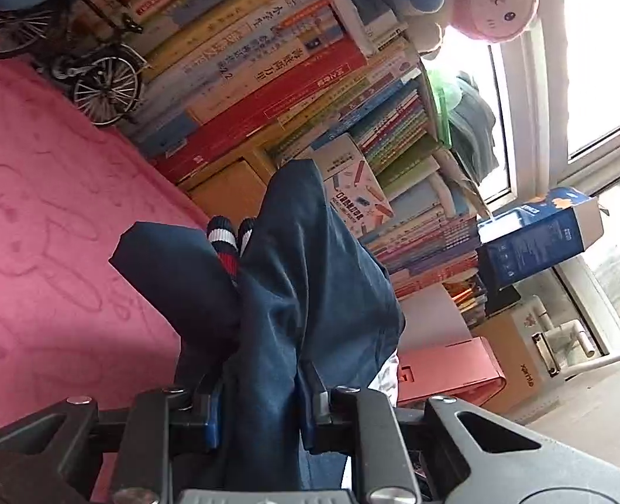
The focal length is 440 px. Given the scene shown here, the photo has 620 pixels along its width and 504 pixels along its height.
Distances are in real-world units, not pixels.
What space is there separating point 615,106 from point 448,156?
63.7 centimetres

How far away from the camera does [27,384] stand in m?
0.153

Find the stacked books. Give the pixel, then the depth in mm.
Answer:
(256, 45), 366 mm

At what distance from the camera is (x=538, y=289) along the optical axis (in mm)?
893

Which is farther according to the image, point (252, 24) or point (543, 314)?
point (543, 314)

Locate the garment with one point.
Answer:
[303, 297]

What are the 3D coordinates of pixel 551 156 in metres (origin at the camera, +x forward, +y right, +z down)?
(0.859, 0.548, -0.216)

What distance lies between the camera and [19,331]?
0.532ft

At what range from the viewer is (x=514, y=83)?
0.679 m

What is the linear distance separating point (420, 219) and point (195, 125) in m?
0.358

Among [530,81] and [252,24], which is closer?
[252,24]

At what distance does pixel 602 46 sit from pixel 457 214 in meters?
0.531

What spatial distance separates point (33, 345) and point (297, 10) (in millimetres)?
339

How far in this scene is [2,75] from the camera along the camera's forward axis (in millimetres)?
217

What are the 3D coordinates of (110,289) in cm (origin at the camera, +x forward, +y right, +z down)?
(24.6, -12.2, 2.3)

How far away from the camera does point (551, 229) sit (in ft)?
2.453

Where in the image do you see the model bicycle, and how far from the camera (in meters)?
(81, 63), 0.281 meters

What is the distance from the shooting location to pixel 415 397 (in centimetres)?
65.0

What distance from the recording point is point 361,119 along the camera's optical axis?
1.691ft

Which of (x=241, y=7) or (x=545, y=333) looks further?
(x=545, y=333)
